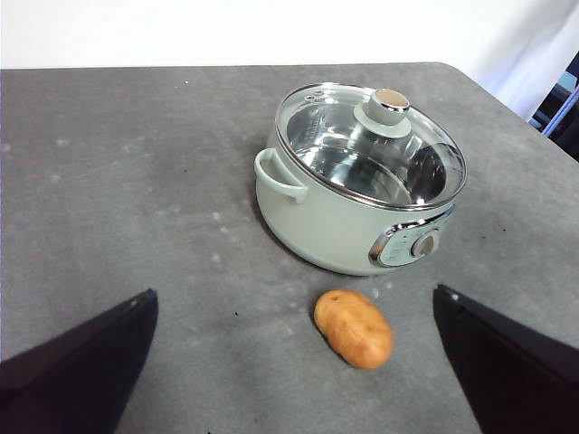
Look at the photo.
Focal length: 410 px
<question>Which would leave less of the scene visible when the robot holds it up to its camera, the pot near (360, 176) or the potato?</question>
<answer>the pot</answer>
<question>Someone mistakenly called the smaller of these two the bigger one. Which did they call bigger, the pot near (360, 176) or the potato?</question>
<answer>the potato</answer>
